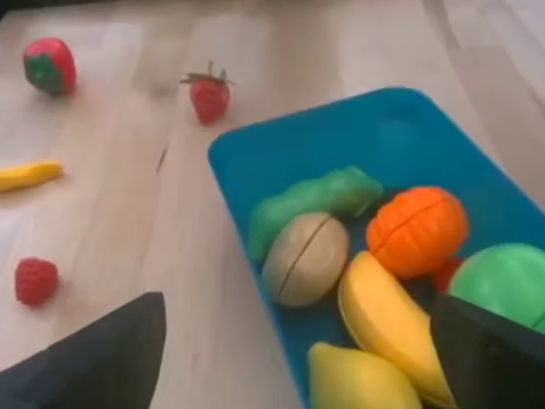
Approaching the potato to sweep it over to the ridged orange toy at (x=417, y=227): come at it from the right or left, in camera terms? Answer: Left
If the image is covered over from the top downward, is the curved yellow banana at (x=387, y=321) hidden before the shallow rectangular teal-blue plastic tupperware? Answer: No
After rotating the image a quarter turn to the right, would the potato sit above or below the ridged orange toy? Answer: Above
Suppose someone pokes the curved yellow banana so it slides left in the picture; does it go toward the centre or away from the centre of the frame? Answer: Toward the centre
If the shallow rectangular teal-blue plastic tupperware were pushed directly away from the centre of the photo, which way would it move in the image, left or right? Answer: Right
